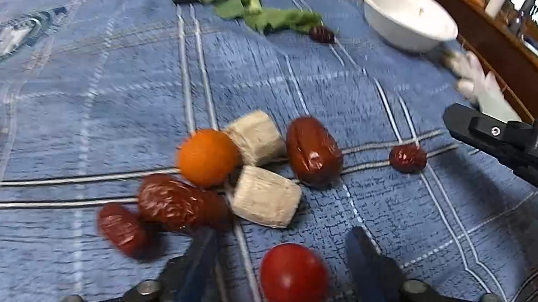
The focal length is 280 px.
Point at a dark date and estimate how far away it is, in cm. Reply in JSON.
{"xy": [313, 154], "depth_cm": 14.7}
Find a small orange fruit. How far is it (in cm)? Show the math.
Position in the image: (208, 156)
Endpoints: (187, 179), (227, 135)
Apparent span = √((227 − 187)² + (179 − 135)²) = 59 px
Real span ≈ 2.9 cm
Depth = focal length × real span ÷ apparent span = 280 × 2.9 ÷ 59 = 13.8 cm
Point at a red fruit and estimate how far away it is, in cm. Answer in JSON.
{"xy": [294, 276], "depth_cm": 10.3}
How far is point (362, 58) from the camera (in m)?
0.27
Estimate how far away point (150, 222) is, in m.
0.11
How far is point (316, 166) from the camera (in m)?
0.14
